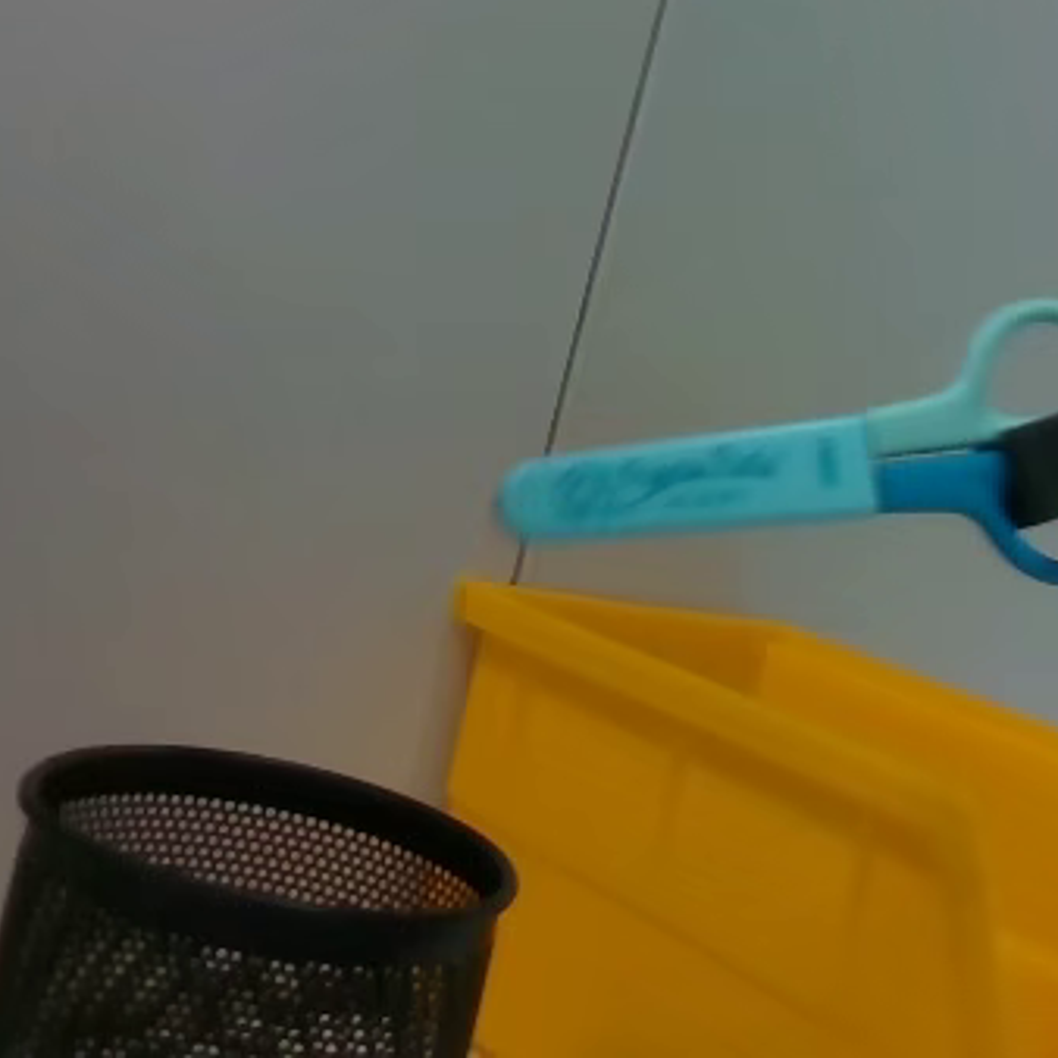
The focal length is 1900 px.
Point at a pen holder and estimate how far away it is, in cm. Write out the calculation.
Location: (217, 903)
Opposite edges: (7, 903), (508, 903)
Apparent size = 508 - 7 = 501 px
True size ~ 7.7 cm
Depth = focal length * true size / apparent size = 1900 * 7.7 / 501 = 29.2 cm
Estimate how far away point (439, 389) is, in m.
0.526
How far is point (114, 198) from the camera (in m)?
0.447
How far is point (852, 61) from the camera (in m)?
0.629
